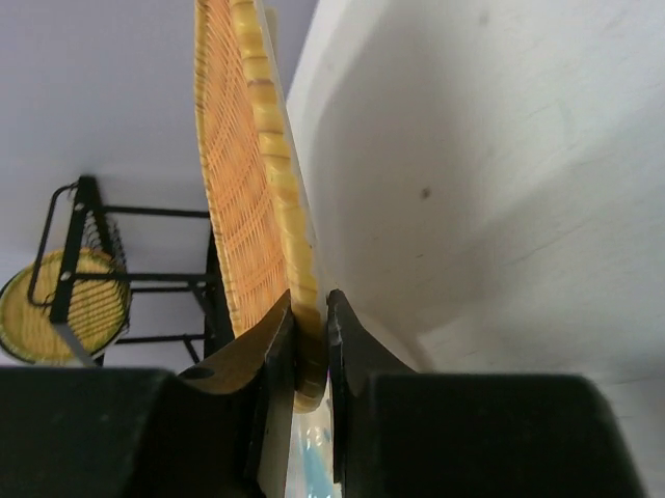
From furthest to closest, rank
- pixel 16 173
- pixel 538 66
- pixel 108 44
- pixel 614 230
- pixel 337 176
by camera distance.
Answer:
pixel 16 173 > pixel 108 44 > pixel 337 176 > pixel 538 66 > pixel 614 230

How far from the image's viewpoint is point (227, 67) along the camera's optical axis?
7.84 inches

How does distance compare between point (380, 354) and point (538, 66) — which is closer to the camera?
point (380, 354)

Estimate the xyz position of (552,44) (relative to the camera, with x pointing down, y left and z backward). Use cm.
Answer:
(-6.6, -6.9, -12.7)

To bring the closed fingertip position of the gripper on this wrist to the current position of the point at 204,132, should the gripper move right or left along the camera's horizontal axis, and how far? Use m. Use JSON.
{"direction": "left", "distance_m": 0.078}

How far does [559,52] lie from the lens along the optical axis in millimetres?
124

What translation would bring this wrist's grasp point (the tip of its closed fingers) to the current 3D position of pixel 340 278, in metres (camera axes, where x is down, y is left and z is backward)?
(0.000, -0.012, -0.141)

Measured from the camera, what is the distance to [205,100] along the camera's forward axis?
24.3 cm

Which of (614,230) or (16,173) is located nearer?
(614,230)

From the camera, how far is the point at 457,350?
0.562 feet

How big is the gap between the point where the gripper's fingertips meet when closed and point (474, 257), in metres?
0.066

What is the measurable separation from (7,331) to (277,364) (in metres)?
0.701

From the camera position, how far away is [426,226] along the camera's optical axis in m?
0.192

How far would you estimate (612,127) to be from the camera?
0.109m

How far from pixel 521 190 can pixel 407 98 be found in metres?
0.091

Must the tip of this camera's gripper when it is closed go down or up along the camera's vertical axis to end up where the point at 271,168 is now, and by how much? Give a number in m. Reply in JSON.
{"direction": "up", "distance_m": 0.041}

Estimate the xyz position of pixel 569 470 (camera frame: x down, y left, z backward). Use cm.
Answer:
(1.6, -1.7, -2.9)

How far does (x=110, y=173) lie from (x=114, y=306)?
8.75 inches

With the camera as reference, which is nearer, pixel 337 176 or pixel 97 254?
pixel 337 176

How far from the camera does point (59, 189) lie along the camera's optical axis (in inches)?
21.51

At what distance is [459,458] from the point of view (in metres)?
0.030

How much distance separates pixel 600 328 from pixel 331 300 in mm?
78

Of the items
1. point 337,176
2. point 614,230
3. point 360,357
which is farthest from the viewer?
point 337,176

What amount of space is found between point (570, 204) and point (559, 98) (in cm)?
3.4

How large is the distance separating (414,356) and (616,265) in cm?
11.1

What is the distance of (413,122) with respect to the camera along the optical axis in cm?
20.1

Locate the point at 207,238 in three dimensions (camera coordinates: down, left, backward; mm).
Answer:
(-30, 226, -731)
